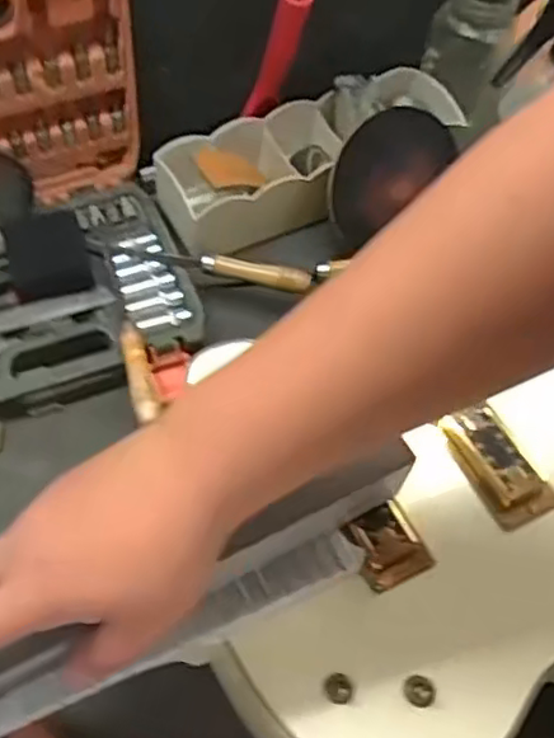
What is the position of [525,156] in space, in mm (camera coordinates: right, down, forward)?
(84, -70, 285)

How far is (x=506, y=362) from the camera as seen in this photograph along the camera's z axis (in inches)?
13.10

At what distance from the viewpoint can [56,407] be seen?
23.35 inches

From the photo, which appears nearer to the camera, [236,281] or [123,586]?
[123,586]

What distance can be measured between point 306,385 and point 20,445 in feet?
1.098

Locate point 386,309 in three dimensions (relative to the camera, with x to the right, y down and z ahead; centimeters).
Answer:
(4.2, -2.1, 30.9)

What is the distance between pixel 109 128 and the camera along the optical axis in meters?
0.671

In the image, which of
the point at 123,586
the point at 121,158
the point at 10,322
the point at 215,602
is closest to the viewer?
the point at 123,586

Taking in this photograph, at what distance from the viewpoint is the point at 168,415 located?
1.085ft

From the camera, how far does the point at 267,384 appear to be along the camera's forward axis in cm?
31.0

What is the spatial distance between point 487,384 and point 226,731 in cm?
32.7

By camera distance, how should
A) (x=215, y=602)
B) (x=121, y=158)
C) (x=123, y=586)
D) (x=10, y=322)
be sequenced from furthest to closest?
(x=121, y=158) → (x=10, y=322) → (x=215, y=602) → (x=123, y=586)

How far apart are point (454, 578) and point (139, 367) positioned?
281 mm

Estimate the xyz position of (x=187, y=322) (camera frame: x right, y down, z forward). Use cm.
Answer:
(-7.7, -3.7, 63.5)

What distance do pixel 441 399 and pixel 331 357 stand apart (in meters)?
0.056

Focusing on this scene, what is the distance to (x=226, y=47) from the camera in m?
0.703

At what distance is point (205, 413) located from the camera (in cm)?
31.5

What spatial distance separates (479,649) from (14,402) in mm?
389

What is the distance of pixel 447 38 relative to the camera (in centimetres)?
73.2

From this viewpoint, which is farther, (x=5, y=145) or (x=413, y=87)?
(x=413, y=87)

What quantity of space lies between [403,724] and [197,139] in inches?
20.38

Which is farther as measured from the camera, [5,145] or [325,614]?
[5,145]

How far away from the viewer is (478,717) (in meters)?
0.404
